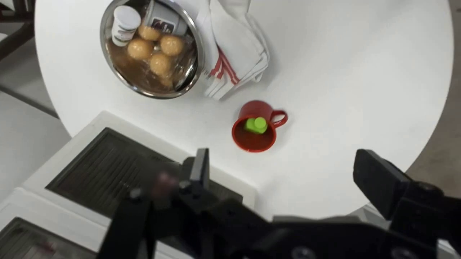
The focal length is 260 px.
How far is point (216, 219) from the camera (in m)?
0.09
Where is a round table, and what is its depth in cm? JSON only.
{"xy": [346, 72], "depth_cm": 52.8}
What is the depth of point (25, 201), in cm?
45.8
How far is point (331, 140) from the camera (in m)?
0.63
